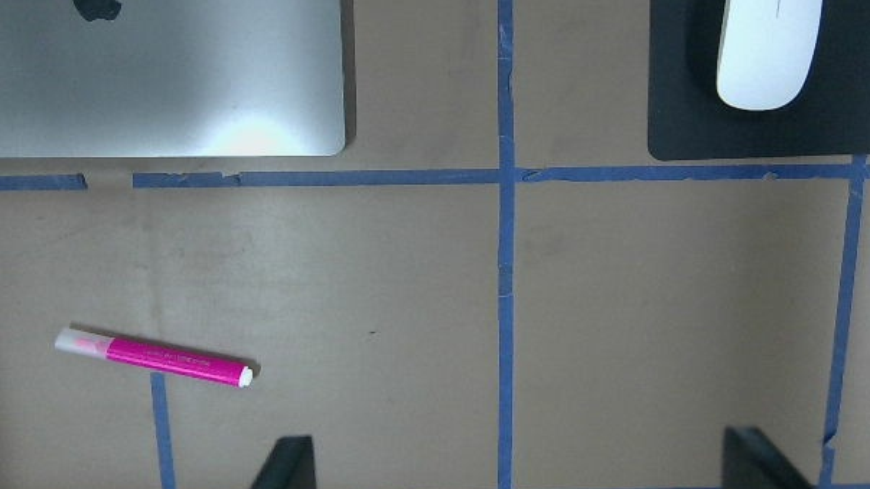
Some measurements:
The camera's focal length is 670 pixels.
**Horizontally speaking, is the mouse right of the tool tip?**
Yes.

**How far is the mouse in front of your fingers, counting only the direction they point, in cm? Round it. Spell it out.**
Twenty-seven centimetres.

